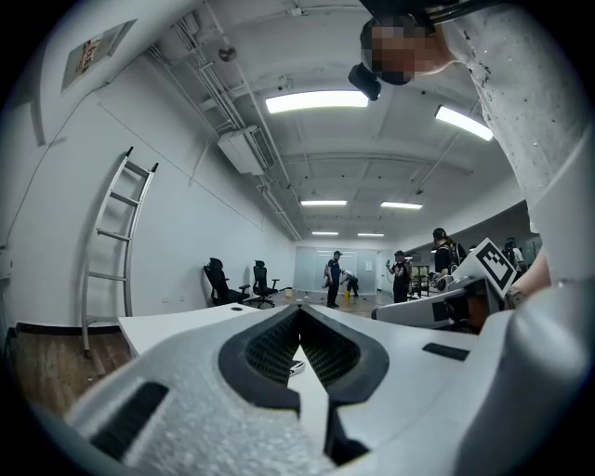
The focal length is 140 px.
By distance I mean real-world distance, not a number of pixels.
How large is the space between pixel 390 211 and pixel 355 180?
9.127 ft

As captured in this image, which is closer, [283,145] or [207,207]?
[207,207]

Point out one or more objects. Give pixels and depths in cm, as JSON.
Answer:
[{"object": "knife", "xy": [296, 366], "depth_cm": 24.5}]

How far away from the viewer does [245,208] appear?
3422 mm

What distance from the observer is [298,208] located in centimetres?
569.0

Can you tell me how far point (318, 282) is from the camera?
608.3 cm

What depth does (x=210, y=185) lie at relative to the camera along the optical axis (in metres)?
2.194

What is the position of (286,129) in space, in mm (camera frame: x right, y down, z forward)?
(-222, -2086, 2344)

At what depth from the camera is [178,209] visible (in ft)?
5.275

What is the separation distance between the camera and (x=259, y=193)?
4084 millimetres

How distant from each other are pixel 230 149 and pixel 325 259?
5481 millimetres

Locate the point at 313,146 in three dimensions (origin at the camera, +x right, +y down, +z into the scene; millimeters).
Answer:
(334, -1943, 2708)

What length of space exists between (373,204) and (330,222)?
211.9 centimetres

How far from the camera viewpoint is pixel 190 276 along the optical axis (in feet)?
6.050

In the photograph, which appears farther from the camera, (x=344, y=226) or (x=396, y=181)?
(x=344, y=226)

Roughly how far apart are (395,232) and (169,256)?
25.460 ft

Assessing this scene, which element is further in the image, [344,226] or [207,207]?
[344,226]

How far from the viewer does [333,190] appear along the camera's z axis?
4.429 metres
